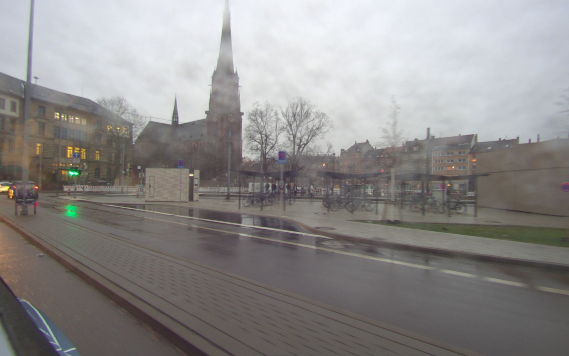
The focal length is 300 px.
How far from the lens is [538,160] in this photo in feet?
63.0

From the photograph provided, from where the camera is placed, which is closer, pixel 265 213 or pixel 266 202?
pixel 265 213

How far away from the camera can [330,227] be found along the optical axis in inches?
422

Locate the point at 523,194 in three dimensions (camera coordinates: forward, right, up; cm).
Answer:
(2053, 1691, -118)

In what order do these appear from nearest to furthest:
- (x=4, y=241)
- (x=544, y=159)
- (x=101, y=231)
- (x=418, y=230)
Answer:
(x=4, y=241)
(x=101, y=231)
(x=418, y=230)
(x=544, y=159)

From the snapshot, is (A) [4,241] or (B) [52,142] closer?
(A) [4,241]

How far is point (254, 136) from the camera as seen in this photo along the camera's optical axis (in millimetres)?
63026

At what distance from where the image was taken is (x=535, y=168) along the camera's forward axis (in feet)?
64.4

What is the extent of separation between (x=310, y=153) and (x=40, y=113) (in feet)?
206

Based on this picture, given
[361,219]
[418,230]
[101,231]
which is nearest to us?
[101,231]

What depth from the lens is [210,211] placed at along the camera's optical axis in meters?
17.6

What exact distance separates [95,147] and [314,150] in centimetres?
5000

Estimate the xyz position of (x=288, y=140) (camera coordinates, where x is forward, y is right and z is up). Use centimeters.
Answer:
(6086, 172, 737)

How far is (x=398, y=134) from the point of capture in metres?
13.6

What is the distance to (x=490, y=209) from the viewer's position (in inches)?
943

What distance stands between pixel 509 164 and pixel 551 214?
16.5ft

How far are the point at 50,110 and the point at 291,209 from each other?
248ft

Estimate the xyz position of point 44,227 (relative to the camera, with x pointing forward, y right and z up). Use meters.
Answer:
(9.06, -7.22, -1.50)

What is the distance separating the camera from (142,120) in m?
69.7

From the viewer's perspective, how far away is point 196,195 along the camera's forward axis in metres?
26.7

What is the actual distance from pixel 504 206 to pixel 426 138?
333 inches

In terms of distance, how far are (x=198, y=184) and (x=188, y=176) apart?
592cm

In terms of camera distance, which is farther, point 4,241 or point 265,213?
point 265,213
